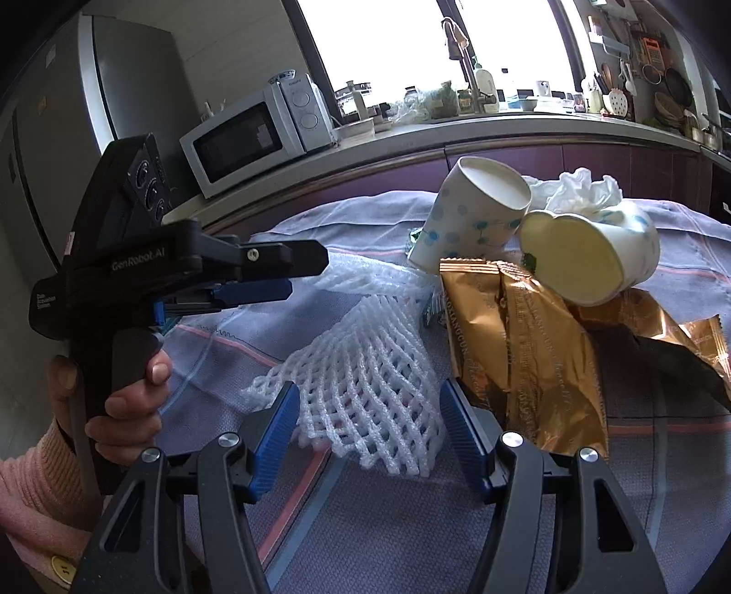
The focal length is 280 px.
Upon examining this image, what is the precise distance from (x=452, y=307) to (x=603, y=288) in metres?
0.075

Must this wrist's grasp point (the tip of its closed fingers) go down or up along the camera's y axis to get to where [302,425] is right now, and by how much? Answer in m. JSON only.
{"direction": "down", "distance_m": 0.021}

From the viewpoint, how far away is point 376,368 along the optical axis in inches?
5.60

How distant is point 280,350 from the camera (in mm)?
203

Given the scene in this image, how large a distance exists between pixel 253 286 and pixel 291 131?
26.44 inches

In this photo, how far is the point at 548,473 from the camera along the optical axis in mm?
60

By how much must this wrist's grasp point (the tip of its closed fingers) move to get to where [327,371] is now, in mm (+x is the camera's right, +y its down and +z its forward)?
(-24, -5, 27)

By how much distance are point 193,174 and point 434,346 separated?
1.032 meters

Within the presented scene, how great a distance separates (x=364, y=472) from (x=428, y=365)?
0.200 feet

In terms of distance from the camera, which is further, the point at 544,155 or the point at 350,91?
the point at 350,91

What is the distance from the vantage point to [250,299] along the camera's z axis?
0.201 metres

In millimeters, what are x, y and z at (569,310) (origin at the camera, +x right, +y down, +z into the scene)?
(110, -3, 123)

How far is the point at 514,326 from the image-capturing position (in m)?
0.109

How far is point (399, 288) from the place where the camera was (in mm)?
175

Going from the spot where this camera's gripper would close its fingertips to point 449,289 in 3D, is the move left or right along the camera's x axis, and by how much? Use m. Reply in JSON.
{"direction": "right", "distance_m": 0.037}

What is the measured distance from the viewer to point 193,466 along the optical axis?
65 millimetres

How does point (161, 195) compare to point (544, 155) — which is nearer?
point (161, 195)

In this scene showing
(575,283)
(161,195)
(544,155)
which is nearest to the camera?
(575,283)

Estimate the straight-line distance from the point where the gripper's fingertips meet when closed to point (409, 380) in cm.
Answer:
2.0

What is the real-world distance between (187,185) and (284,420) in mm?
980

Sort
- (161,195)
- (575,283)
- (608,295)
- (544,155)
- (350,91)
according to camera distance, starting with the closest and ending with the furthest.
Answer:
1. (608,295)
2. (575,283)
3. (161,195)
4. (544,155)
5. (350,91)

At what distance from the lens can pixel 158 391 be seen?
121 mm

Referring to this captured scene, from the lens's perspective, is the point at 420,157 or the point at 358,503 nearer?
the point at 358,503

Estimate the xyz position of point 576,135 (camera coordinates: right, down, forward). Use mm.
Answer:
(559, -483, 474)

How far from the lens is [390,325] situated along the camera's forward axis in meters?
0.162

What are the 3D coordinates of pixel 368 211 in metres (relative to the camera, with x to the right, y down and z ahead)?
(0.000, -0.135, 0.345)

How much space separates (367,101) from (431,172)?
1.680 feet
